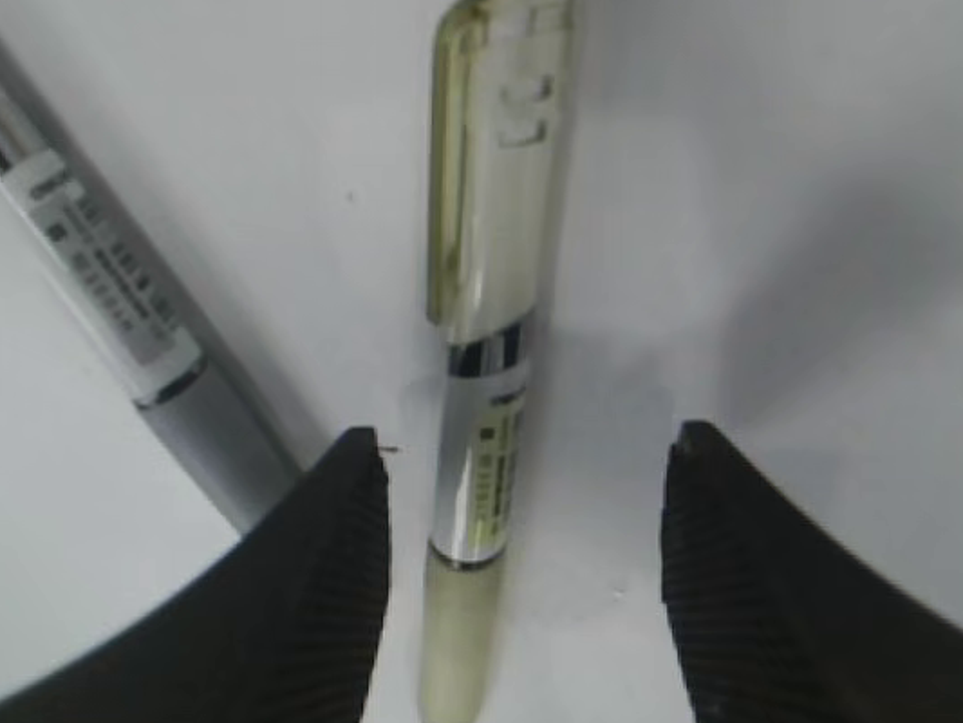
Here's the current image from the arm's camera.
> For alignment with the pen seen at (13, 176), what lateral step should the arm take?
Estimate: 0.062 meters to the left.
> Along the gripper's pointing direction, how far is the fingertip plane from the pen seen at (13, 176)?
It's 0.007 meters.
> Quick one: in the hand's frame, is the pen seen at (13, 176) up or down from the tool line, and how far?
Shift 0.037 meters up to line up.
